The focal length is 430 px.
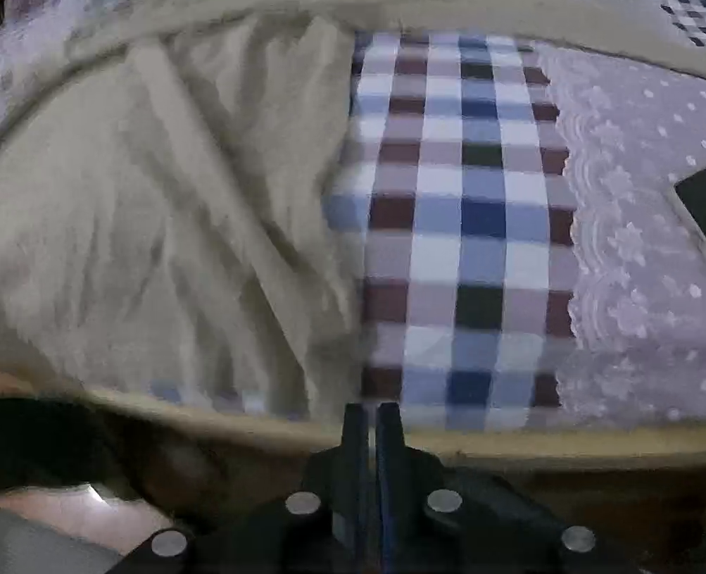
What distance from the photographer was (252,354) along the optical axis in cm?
25.0

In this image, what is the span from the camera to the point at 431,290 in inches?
8.82

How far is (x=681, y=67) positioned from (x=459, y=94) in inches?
10.07

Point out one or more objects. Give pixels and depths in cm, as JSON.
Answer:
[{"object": "beige garment", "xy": [116, 225], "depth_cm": 27.1}, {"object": "checked cover", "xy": [462, 238], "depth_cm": 22.4}]

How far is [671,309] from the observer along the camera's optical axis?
0.201 m

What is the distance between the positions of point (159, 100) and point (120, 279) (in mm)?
154

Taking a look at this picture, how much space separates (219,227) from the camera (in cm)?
25.3

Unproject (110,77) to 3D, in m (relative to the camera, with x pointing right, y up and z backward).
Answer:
(-0.246, 0.213, -0.353)

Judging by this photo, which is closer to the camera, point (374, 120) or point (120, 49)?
point (374, 120)

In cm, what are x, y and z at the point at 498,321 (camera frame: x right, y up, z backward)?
(7.6, -1.8, -21.7)

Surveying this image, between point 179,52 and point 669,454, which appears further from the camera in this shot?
point 179,52

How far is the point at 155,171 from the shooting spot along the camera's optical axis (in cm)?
27.5

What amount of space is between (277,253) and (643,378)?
22.7 cm

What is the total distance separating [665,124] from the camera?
0.249 meters

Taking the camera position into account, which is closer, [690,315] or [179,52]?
[690,315]

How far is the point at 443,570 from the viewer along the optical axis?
0.197ft

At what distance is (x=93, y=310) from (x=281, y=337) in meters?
0.149

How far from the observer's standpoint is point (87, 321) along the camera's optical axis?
27.5 centimetres
